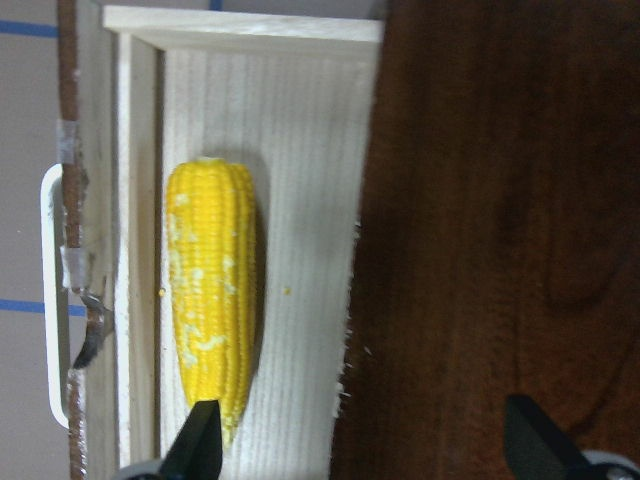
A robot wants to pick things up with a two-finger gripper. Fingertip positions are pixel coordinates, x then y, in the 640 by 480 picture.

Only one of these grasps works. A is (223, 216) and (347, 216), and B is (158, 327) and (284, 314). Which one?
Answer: B

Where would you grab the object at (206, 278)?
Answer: [[165, 318], [274, 320]]

